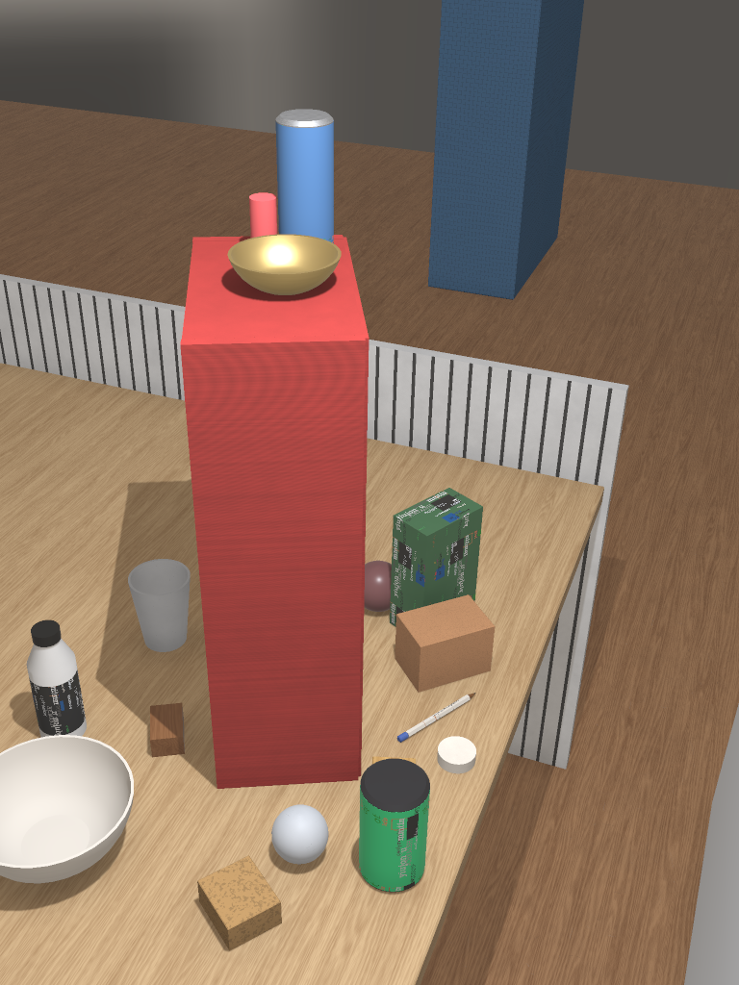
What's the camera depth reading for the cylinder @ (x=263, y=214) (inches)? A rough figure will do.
about 41 inches
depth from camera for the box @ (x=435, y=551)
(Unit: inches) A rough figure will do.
about 52 inches
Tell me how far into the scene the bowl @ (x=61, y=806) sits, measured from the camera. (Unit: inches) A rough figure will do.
about 45 inches
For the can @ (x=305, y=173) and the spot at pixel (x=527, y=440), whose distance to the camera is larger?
the spot at pixel (x=527, y=440)
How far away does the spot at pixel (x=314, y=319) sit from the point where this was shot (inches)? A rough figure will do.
about 37 inches
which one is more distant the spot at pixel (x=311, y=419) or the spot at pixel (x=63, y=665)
the spot at pixel (x=63, y=665)
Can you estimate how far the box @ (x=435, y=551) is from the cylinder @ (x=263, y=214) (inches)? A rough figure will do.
about 18 inches
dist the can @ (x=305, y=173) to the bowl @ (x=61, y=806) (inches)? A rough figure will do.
about 27 inches
